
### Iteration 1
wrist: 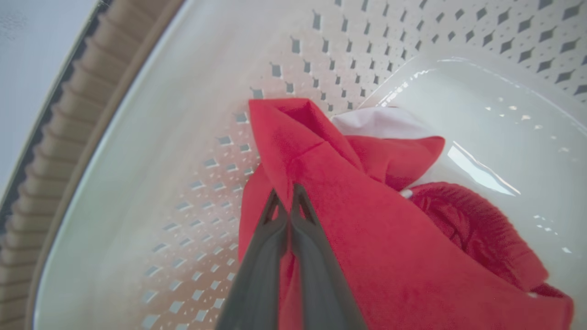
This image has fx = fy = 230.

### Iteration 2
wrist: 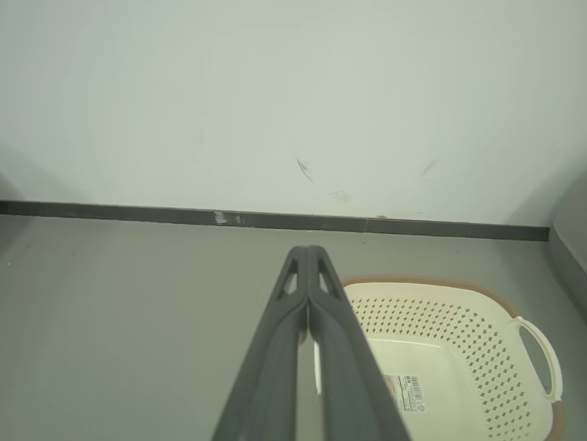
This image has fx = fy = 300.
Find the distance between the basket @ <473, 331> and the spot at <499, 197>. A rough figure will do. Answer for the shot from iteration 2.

Around 321 mm

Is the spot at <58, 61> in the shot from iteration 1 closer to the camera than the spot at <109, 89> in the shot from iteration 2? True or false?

True

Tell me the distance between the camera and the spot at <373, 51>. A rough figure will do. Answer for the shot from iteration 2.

Around 435 mm

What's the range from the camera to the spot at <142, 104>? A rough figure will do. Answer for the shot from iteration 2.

Around 532 mm

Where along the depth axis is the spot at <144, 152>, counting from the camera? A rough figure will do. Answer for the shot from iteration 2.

Around 606 mm

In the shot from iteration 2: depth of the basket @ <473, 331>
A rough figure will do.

Around 449 mm

